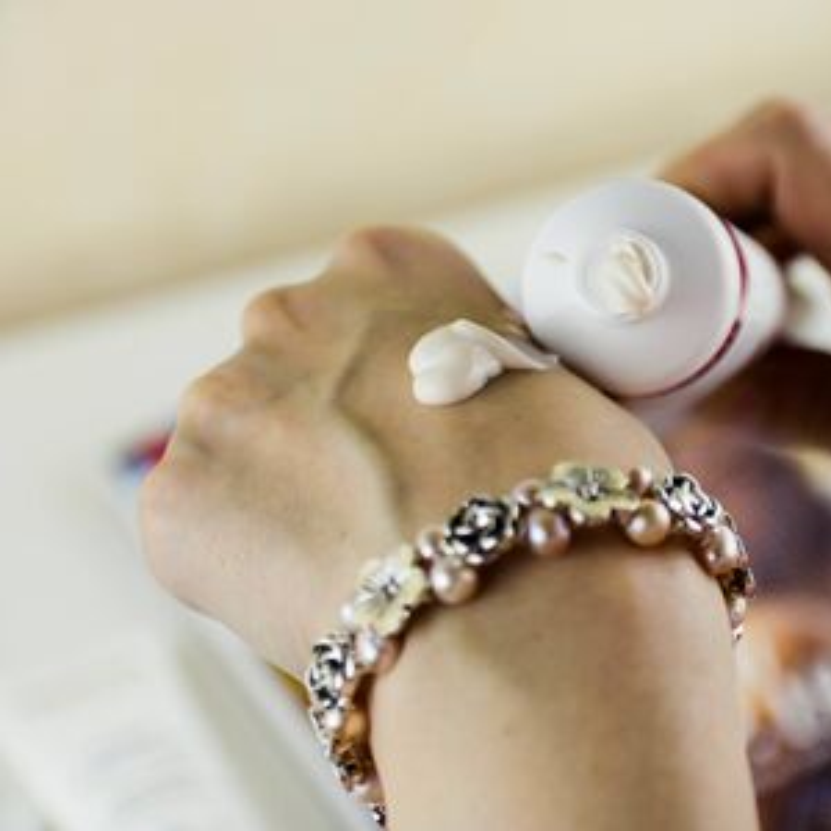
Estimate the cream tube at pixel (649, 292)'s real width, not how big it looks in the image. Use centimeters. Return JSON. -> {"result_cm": 4.1}
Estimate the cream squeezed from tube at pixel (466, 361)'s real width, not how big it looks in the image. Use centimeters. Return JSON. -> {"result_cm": 1.2}
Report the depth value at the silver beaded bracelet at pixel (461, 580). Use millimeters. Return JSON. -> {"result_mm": 417}
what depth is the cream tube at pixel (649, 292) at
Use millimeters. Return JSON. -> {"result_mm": 451}
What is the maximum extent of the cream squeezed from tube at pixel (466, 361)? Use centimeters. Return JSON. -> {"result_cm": 2.2}
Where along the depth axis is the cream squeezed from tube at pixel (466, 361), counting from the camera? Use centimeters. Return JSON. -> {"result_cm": 45.0}
